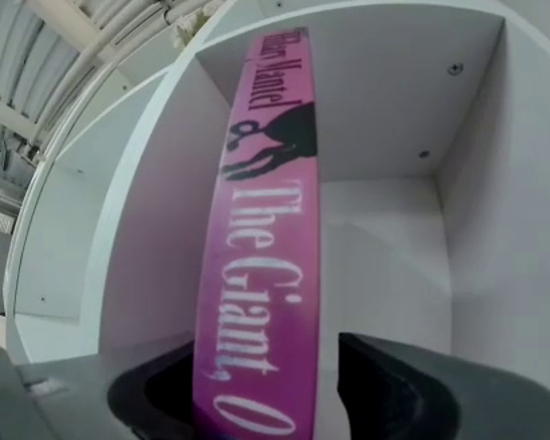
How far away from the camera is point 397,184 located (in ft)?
0.980

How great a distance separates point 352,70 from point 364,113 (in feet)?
0.191

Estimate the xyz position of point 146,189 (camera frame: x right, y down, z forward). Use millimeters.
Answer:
(-78, -19, 113)

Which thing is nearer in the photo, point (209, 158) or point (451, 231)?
point (209, 158)

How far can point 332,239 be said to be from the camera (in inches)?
12.04

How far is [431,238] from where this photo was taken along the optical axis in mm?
256

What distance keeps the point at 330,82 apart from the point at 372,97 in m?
0.048

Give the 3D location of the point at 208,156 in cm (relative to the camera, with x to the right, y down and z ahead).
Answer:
(-5.6, -5.4, 16.4)

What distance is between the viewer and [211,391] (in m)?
0.045

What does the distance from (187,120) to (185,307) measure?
0.140 m

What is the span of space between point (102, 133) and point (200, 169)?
246mm

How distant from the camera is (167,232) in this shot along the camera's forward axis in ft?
0.403

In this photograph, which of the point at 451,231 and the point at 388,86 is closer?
the point at 388,86

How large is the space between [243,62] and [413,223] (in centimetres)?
30.4

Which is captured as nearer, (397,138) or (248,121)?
(248,121)

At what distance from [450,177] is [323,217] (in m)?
0.198

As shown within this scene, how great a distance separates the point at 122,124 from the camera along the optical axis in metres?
0.235

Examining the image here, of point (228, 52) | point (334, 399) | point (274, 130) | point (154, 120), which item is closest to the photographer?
point (274, 130)

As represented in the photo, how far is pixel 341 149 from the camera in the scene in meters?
0.267

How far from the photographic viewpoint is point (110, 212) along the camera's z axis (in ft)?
0.329

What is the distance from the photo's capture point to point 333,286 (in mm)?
283

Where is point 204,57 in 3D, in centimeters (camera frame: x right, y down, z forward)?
(-6.5, -15.0, 15.4)

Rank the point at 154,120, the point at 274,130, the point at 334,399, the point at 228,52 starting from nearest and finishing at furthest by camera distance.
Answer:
the point at 274,130 → the point at 154,120 → the point at 228,52 → the point at 334,399
